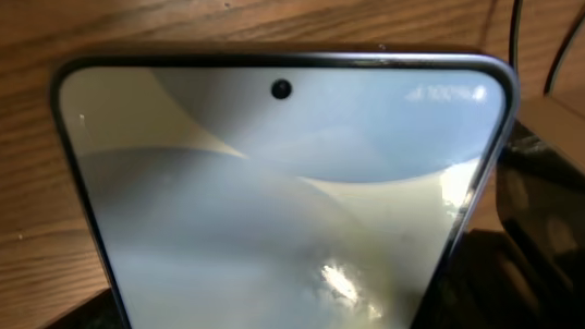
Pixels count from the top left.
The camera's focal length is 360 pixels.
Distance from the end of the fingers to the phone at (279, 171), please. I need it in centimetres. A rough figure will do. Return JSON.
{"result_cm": 4}
